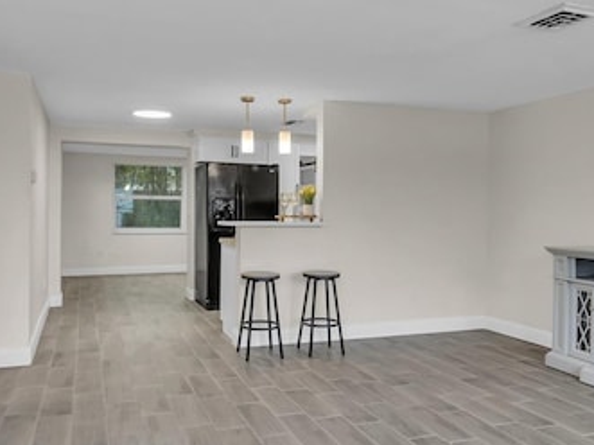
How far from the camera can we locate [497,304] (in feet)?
19.1

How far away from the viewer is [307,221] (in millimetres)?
5326

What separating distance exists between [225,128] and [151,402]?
4.30 metres

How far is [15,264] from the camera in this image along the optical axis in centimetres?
410

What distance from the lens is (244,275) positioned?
4.79 m

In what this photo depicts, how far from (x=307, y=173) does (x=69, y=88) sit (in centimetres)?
506

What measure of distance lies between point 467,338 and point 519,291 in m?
0.70

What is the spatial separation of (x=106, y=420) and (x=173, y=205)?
738 centimetres

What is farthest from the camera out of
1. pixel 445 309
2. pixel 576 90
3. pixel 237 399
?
pixel 445 309

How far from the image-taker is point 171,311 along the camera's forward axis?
6.57 meters

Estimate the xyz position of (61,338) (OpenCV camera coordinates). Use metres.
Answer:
(-2.30, 1.13, 5.11)

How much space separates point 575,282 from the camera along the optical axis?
4369 millimetres

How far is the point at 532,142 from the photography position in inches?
212

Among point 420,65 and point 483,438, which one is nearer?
point 483,438

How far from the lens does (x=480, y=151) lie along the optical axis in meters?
5.93

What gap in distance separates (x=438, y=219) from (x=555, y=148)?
1.30m

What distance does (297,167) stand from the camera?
7.23 m

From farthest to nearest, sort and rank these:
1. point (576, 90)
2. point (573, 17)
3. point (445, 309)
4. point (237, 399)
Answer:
1. point (445, 309)
2. point (576, 90)
3. point (237, 399)
4. point (573, 17)

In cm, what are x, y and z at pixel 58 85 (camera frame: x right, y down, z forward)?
(-207, -119, 447)

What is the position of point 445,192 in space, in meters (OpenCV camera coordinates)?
(1.57, -0.32, 5.80)

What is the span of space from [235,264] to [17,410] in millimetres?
2319

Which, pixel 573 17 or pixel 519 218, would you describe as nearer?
pixel 573 17

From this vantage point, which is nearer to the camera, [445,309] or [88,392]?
[88,392]
